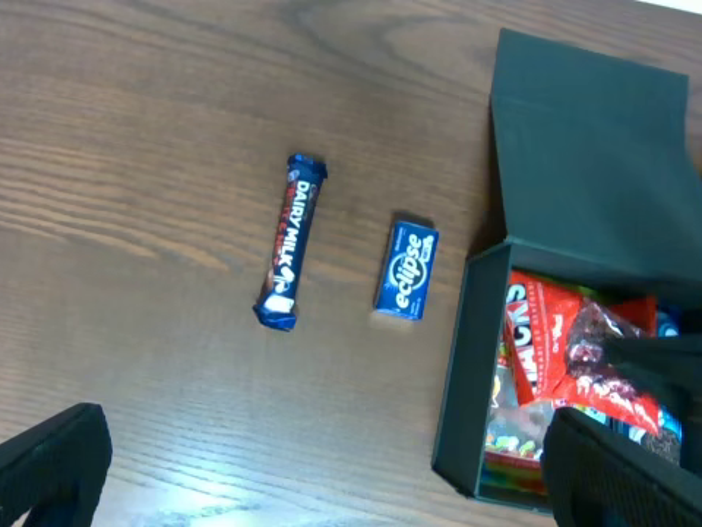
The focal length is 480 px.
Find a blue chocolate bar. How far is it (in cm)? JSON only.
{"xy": [401, 290], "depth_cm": 39.1}
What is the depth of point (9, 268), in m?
0.387
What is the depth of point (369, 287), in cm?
41.2
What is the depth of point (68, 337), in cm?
38.3
